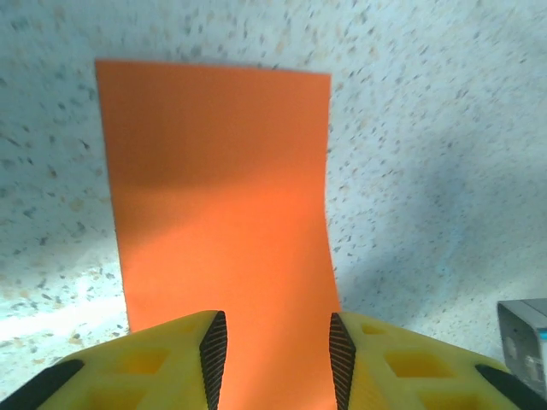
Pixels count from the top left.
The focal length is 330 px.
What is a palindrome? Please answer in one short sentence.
A palindrome is a word or phrase that reads the same forwards and backwards.
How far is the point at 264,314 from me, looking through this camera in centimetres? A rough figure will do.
Its depth is about 16 centimetres.
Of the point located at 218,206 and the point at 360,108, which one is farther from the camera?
The point at 360,108, it's more distant.
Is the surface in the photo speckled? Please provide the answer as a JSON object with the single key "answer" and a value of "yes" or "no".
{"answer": "yes"}
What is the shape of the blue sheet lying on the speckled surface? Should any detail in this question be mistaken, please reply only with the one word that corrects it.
Orange
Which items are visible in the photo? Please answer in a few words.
Orange sheet, speckled surface, gripper fingers, grey boxy object.
